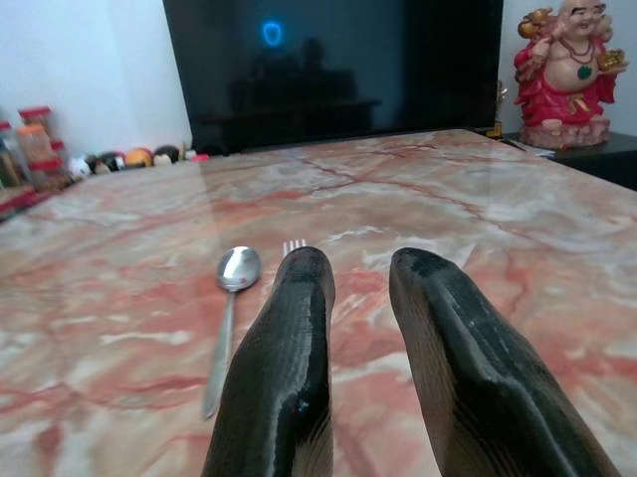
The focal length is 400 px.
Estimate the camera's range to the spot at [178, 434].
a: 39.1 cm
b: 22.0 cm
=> b
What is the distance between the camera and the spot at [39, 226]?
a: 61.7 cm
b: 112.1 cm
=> a
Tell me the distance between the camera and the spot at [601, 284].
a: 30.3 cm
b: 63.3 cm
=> a
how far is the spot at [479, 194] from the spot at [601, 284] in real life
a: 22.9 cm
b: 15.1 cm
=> a
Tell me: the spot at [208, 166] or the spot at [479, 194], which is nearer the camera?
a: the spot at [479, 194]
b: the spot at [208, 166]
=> a
